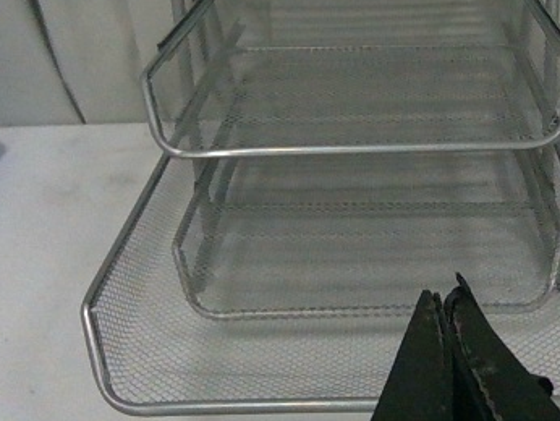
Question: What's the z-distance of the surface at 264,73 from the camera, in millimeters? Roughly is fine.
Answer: about 701 mm

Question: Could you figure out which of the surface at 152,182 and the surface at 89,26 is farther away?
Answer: the surface at 89,26

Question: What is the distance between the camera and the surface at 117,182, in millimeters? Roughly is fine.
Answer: about 669 mm

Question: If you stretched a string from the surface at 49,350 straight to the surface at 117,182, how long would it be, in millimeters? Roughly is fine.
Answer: about 215 mm

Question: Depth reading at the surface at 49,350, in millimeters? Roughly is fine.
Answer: about 497 mm

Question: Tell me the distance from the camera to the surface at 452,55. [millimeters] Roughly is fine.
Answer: about 668 mm

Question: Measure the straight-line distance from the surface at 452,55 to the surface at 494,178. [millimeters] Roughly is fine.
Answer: about 154 mm

